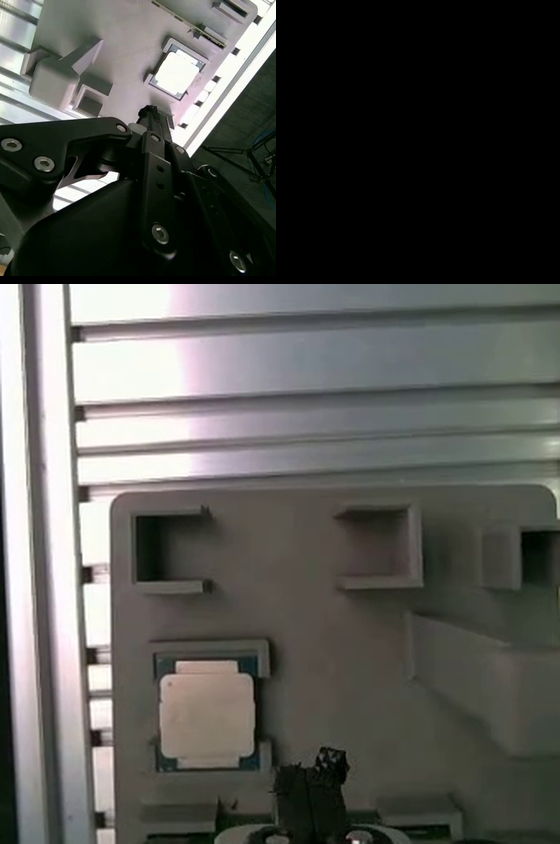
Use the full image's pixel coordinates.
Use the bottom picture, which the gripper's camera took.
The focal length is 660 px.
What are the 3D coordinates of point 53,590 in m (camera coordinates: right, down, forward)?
(-0.111, 0.013, 0.318)

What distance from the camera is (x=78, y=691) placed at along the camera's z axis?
318mm

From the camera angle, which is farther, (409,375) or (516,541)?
(409,375)

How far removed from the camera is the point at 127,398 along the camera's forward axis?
317 mm

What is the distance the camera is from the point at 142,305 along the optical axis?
12.48 inches

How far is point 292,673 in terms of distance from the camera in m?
0.316

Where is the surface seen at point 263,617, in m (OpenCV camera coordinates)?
(-0.008, 0.026, 0.315)

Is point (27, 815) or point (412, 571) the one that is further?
point (27, 815)

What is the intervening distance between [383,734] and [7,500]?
0.214 m

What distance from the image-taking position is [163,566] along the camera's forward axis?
31.4 centimetres

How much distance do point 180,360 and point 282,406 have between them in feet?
0.182

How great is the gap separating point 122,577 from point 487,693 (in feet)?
0.605

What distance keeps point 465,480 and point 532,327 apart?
85 mm

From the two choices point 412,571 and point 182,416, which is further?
point 182,416

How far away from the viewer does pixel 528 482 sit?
0.326 meters

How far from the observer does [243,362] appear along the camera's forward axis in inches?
12.56

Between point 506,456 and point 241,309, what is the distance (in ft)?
0.495

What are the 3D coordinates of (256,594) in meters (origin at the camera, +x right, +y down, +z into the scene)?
(-0.012, 0.014, 0.315)

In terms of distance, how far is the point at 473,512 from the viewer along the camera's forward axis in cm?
32.0

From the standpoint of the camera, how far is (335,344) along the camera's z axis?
1.052ft

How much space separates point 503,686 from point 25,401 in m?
0.255
